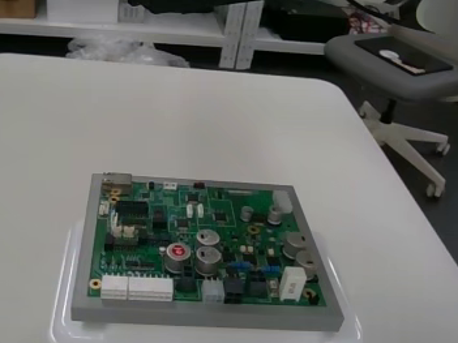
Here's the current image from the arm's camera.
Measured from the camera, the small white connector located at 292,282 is 14.4 in away.
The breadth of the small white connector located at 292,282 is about 0.7 in.
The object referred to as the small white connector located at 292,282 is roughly 1.0 in long.
